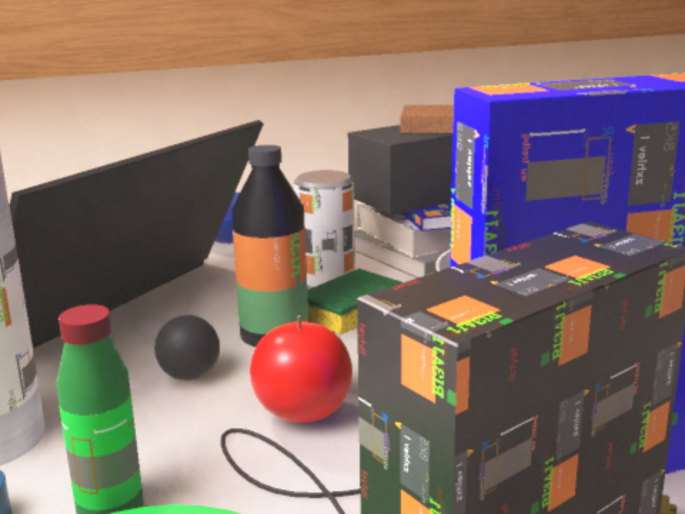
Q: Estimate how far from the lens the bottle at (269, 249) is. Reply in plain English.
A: 711 mm or so.
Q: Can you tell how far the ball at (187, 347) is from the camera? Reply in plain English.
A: Its depth is about 660 mm.
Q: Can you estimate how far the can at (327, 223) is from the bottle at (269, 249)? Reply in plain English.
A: Just about 147 mm.
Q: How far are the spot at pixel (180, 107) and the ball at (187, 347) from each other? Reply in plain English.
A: Close to 1497 mm.
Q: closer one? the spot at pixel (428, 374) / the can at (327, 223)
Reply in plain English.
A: The spot at pixel (428, 374).
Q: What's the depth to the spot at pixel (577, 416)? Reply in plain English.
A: Its depth is about 345 mm.
